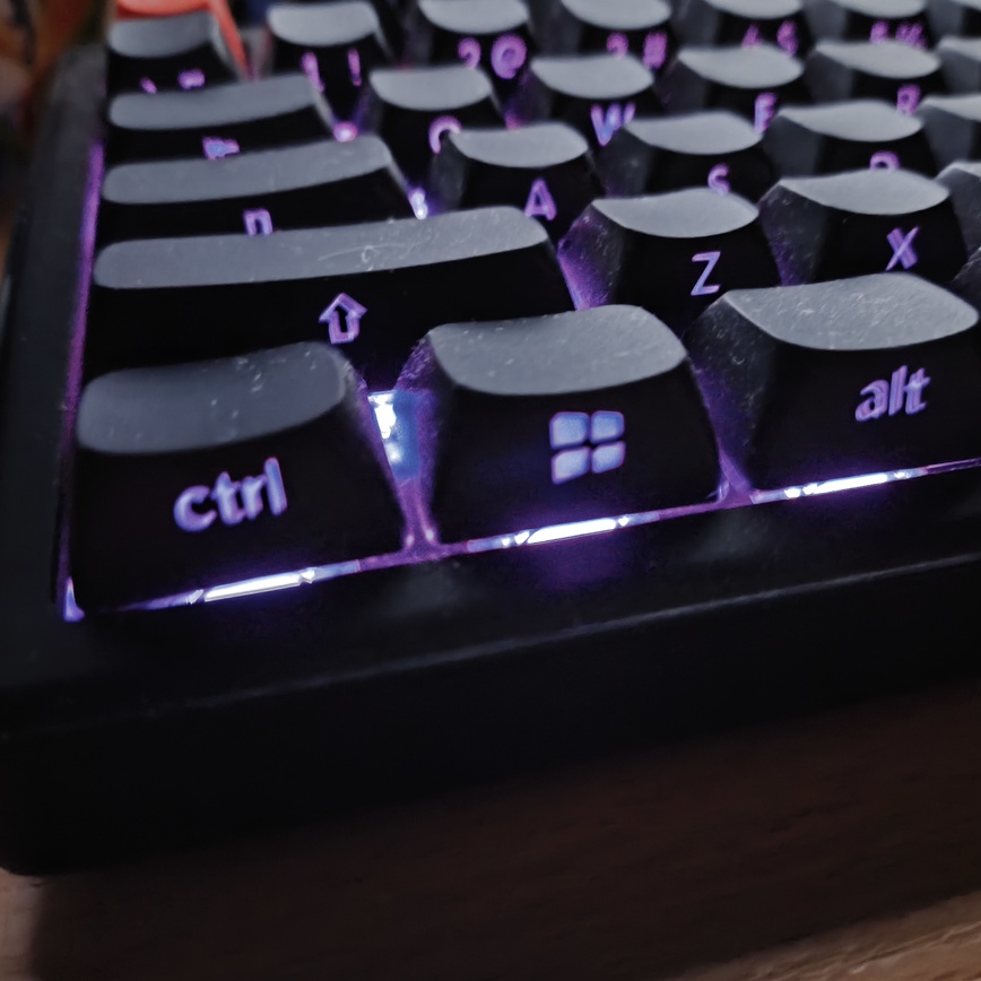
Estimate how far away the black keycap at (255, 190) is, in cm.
9.2
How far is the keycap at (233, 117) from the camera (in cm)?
10.5
